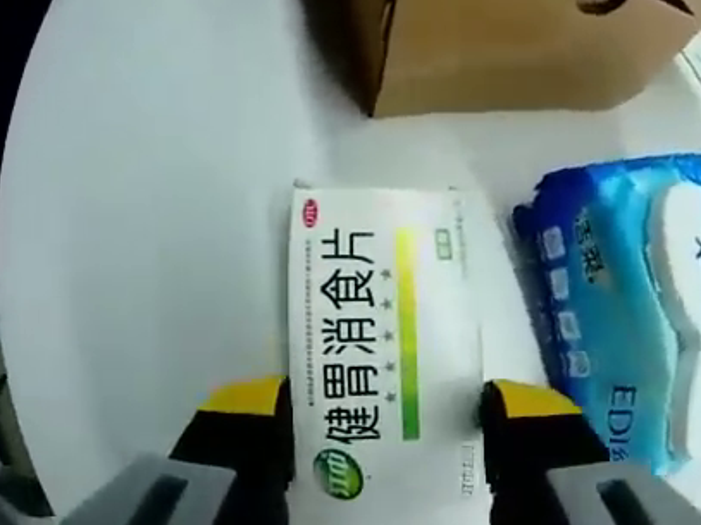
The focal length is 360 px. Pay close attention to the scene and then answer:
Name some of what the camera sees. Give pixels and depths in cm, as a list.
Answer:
- blue wet-wipe pack [650, 300]: 9.1 cm

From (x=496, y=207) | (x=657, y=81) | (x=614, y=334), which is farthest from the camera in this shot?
(x=657, y=81)

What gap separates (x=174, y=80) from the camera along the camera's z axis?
158mm

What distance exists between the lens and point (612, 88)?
0.140 m

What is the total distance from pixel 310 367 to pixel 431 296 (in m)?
0.047

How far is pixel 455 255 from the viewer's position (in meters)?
0.123

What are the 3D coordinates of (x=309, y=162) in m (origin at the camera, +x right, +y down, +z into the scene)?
(-0.018, -0.043, 0.153)

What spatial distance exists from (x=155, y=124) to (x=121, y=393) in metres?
0.127

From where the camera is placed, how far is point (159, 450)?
12.6 cm

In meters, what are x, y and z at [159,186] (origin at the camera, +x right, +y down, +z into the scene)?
(-0.088, -0.032, 0.147)

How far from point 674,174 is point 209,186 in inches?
7.87

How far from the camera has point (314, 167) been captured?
0.501 feet

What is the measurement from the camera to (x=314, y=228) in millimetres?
125

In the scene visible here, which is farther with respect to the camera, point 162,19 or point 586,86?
point 162,19

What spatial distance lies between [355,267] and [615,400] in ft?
0.371

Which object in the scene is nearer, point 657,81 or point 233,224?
point 233,224

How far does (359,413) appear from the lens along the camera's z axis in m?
0.115

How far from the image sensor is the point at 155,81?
15.7 centimetres
